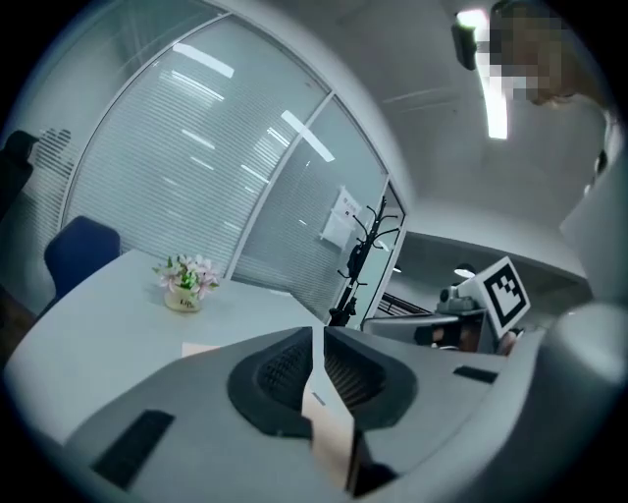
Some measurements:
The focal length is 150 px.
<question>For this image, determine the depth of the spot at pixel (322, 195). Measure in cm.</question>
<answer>approx. 105.5 cm</answer>
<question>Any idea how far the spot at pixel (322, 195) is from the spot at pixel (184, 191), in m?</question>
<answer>approx. 0.866 m</answer>
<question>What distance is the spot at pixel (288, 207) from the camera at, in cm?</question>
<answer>approx. 92.9 cm</answer>
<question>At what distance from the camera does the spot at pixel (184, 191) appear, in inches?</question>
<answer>approx. 22.0 in</answer>
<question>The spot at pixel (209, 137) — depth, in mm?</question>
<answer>approx. 546 mm</answer>
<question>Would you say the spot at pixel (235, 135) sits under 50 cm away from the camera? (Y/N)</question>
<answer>N</answer>
